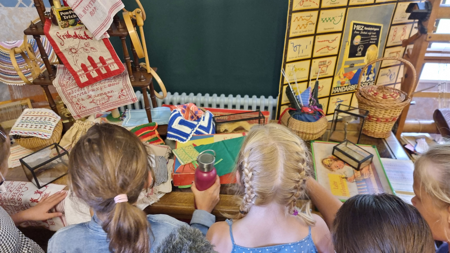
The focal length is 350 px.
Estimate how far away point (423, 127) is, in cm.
176.9
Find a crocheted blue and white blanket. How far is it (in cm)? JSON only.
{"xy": [189, 126], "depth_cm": 139.0}
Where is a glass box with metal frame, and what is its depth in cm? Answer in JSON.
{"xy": [46, 164], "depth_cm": 124.2}
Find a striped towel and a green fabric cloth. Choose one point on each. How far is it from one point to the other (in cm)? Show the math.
Striped towel: at (36, 123), depth: about 135.2 cm
Green fabric cloth: at (224, 153), depth: about 128.0 cm
Offset in the image plane: about 73.2 cm
Depth offset = 135.2 - 128.0 = 7.2 cm
Distance = sqrt(offset in the image plane^2 + depth offset^2) = sqrt(73.2^2 + 7.2^2) = 73.6 cm
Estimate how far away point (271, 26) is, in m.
1.69
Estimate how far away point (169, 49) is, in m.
1.79
